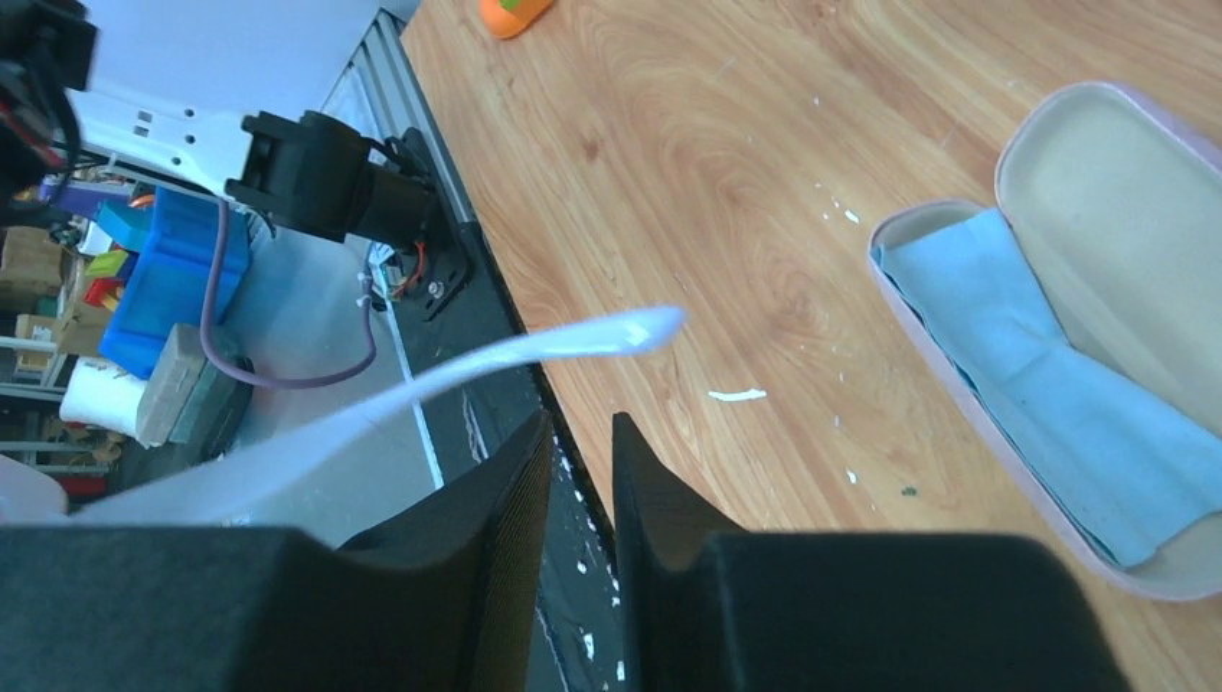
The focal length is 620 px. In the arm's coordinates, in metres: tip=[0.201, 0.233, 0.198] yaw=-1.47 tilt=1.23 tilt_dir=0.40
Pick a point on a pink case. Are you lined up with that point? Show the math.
Pink case: at (1084, 227)
Spot straight below the gripper: (845, 462)
Gap right in the image ≈ 0.103 m
Gap up in the image ≈ 0.083 m
Image right, in the arm's axes = (cos(yaw), sin(yaw)) = (cos(-1.47), sin(-1.47)) = (0.101, -0.995)
Image up, in the arm's axes = (-sin(yaw), cos(yaw)) = (0.995, 0.101)
Move = gap right × image right + gap up × image up = 0.103 × (0.101, -0.995) + 0.083 × (0.995, 0.101) = (0.093, -0.094) m
Goal = tip + move = (0.201, 0.233) + (0.093, -0.094) = (0.294, 0.139) m
Length of the move = √(0.093² + (-0.094)²) = 0.132 m
Lined up (within 0.02 m)? 0.132 ≥ 0.02, so no
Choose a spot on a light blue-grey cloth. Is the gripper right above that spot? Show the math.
Light blue-grey cloth: at (1126, 462)
Spot straight below the gripper: (845, 462)
Gap right in the image ≈ 0.101 m
Gap up in the image ≈ -0.005 m
Image right, in the arm's axes = (cos(yaw), sin(yaw)) = (cos(-1.47), sin(-1.47)) = (0.101, -0.995)
Image up, in the arm's axes = (-sin(yaw), cos(yaw)) = (0.995, 0.101)
Move = gap right × image right + gap up × image up = 0.101 × (0.101, -0.995) + (-0.005) × (0.995, 0.101) = (0.005, -0.101) m
Goal = tip + move = (0.201, 0.233) + (0.005, -0.101) = (0.206, 0.132) m
Length of the move = √(0.005² + (-0.101)²) = 0.101 m
Lined up (within 0.02 m)? 0.101 ≥ 0.02, so no
